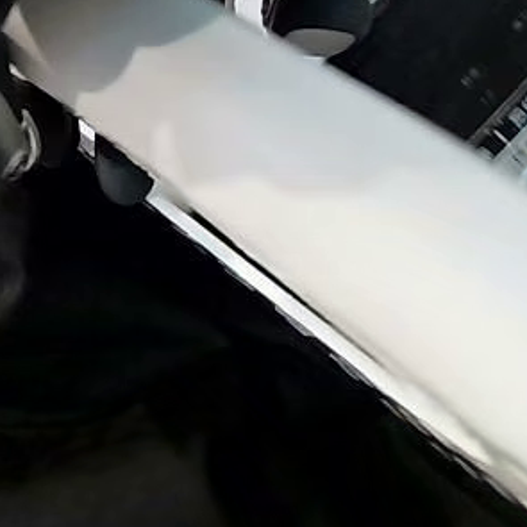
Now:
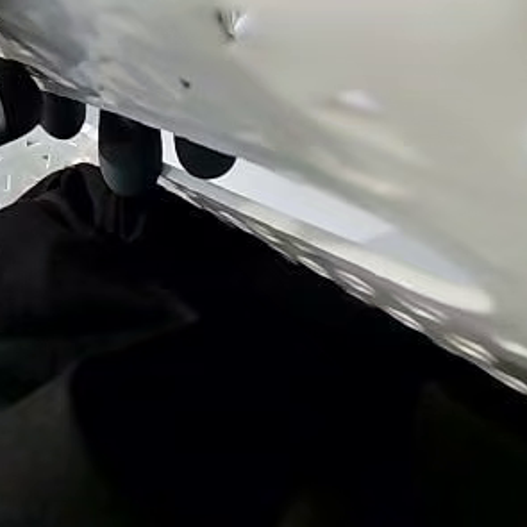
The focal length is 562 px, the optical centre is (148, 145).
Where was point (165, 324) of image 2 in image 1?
on the gripper
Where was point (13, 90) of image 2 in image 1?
on the gripper
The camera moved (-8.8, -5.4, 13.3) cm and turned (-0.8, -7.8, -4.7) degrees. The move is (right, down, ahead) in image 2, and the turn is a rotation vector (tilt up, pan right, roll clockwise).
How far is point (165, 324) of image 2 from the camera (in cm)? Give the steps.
In image 1: it moves with the camera, so can't triangulate
Depth ≈ 10.6 cm
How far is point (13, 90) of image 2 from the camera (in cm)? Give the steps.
In image 1: it moves with the camera, so can't triangulate
Depth ≈ 10.7 cm
